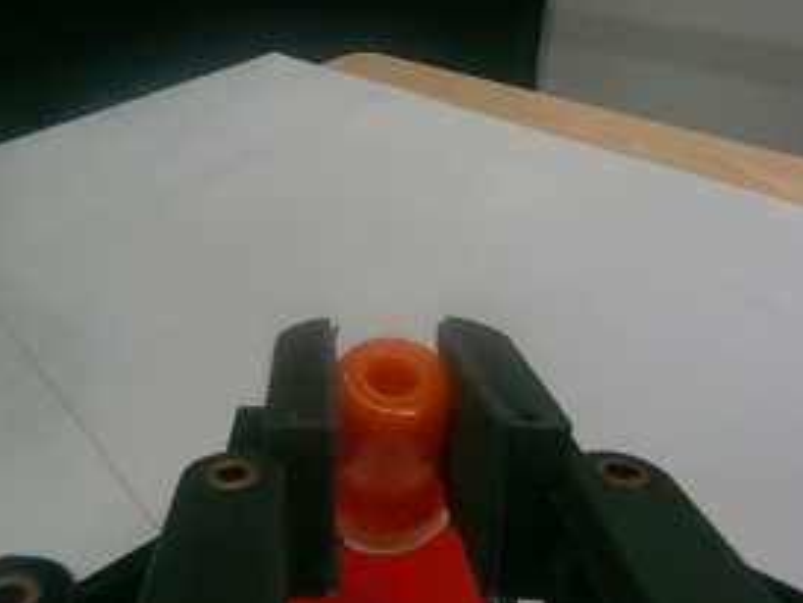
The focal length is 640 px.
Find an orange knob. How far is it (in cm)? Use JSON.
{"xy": [395, 380], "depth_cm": 9.5}
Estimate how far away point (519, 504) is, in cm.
7.5
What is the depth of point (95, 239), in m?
0.314
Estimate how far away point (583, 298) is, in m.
0.248
